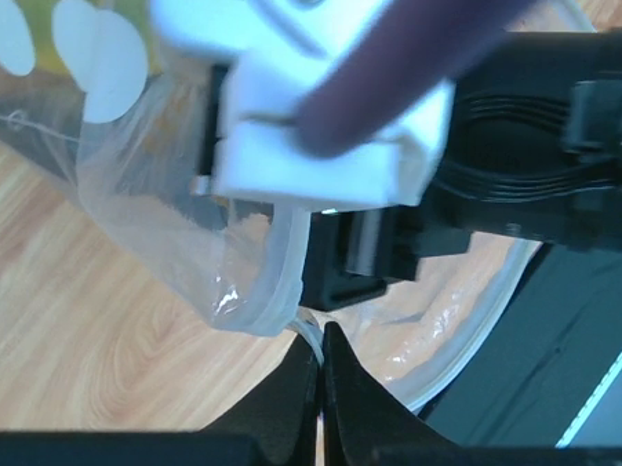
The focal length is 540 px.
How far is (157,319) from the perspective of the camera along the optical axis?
0.994 ft

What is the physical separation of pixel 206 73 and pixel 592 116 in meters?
0.092

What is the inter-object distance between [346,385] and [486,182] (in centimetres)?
6.7

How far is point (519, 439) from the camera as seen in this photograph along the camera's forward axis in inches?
15.58

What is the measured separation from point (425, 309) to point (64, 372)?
222 mm

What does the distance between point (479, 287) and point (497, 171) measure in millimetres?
251

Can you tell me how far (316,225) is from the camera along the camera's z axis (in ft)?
0.418

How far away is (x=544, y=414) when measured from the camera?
40.1 centimetres

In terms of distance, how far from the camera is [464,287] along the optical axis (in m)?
0.365

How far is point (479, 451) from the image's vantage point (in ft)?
0.103

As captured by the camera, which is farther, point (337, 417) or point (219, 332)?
point (219, 332)

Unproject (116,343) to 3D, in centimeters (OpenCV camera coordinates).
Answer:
(-10.7, 6.2, 29.7)

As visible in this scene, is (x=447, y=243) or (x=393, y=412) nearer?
(x=393, y=412)

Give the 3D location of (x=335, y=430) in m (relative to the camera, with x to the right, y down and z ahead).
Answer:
(0.004, 0.029, 0.077)

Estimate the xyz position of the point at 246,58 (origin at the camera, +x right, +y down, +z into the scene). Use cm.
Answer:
(-0.8, -2.2, 6.8)

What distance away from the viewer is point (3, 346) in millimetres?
278

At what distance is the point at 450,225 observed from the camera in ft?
0.494

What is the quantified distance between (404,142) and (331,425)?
0.139 ft

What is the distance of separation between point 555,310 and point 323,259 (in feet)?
1.067

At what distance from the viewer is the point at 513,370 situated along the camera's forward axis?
38.7cm

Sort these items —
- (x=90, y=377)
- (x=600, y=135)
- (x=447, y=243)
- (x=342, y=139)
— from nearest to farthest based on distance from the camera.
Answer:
(x=342, y=139), (x=600, y=135), (x=447, y=243), (x=90, y=377)

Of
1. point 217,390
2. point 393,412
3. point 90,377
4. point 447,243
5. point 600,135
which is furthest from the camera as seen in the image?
point 217,390
